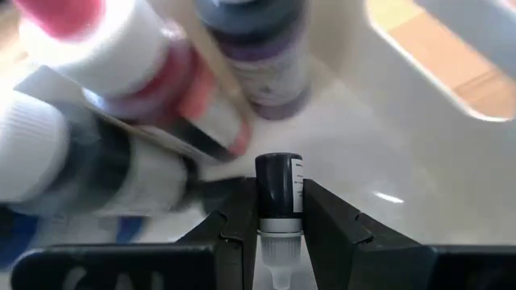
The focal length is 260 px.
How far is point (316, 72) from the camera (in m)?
0.146
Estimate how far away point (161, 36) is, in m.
0.065
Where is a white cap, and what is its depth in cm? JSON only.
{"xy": [35, 138], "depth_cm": 6.0}
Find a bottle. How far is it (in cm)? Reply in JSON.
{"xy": [79, 168], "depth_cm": 7.1}
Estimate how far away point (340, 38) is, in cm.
12.2
